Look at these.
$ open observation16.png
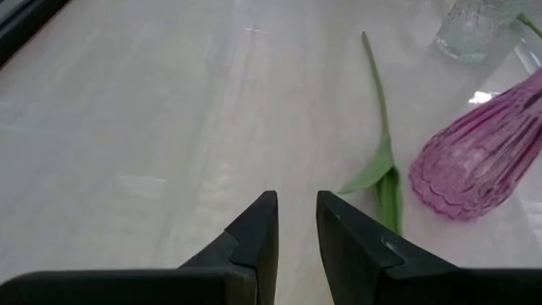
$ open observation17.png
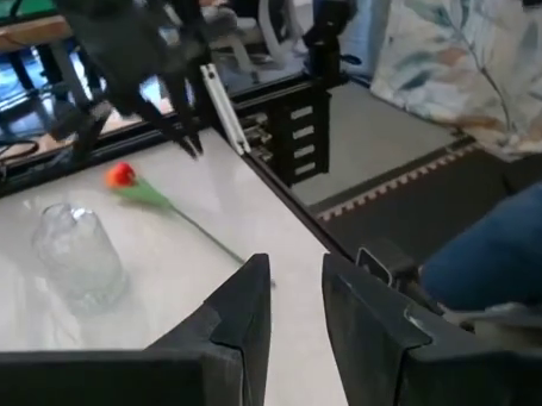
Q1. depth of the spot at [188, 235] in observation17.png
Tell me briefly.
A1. About 465 millimetres.

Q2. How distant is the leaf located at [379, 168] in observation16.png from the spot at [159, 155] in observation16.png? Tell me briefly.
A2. Roughly 177 millimetres in a straight line.

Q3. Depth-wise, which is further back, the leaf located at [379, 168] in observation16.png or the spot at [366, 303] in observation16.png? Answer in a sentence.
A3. The leaf located at [379, 168] in observation16.png is the farther one.

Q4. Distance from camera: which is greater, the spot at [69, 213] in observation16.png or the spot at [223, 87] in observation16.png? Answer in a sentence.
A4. The spot at [223, 87] in observation16.png, it's more distant.

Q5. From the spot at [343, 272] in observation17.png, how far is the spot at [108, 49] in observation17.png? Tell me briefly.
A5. Just about 300 millimetres.

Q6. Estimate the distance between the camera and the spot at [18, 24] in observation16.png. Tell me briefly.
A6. Around 323 millimetres.

